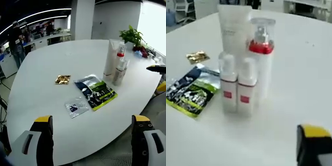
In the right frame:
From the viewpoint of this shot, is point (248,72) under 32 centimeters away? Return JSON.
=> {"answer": true}
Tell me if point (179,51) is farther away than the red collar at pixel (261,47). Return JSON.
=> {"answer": true}
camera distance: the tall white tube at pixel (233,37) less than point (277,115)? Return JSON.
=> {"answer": true}
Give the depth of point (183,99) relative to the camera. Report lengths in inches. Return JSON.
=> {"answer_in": 11.1}
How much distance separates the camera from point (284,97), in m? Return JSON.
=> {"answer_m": 0.309}
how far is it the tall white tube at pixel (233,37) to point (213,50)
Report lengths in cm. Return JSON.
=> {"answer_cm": 27.1}
